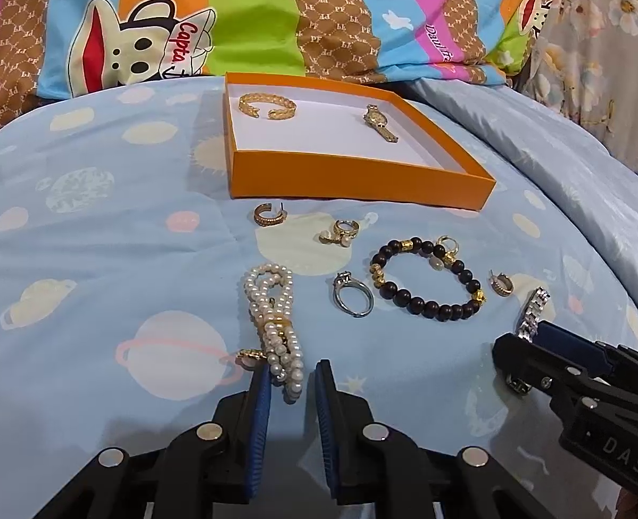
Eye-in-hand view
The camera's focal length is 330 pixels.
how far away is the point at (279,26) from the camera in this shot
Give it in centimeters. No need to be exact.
Looks like 42 centimeters.
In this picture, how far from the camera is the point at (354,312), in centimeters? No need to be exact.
I'd say 15 centimeters.
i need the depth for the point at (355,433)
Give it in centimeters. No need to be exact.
8 centimeters, roughly.
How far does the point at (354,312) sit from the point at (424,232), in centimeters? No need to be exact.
About 9 centimeters.
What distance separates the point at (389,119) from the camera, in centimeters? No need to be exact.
Depth: 37 centimeters.
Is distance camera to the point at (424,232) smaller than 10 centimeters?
No.
